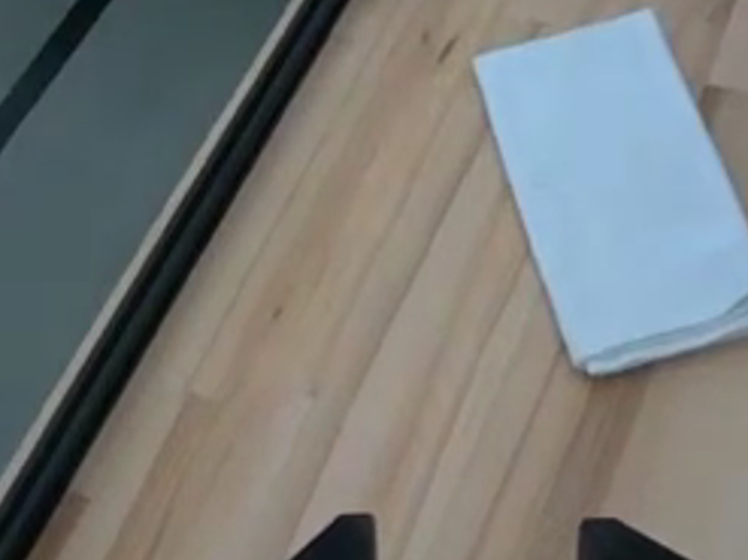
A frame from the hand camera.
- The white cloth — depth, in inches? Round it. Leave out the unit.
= 21
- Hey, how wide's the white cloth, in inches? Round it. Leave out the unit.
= 5
